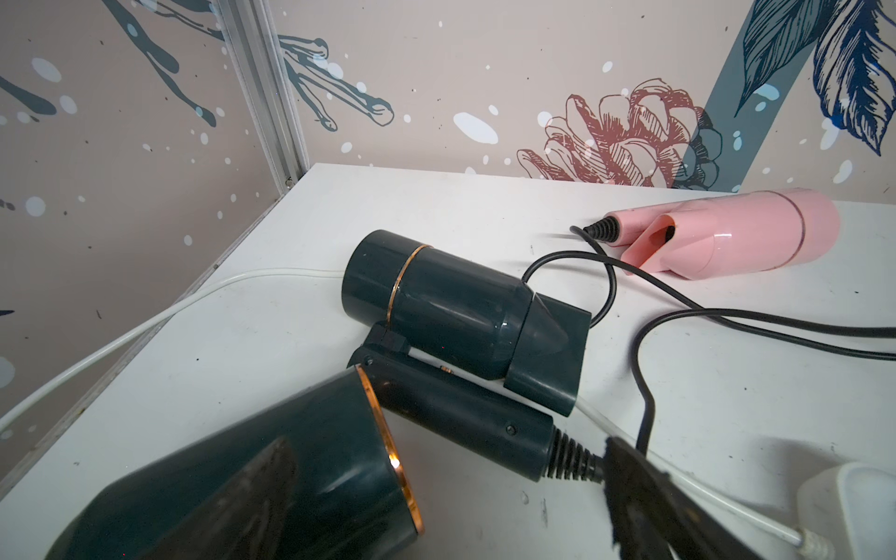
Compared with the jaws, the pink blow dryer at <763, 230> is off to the right.
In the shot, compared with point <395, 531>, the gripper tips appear higher.
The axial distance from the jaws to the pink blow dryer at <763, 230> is 0.176 meters.
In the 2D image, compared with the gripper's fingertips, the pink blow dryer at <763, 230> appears higher.
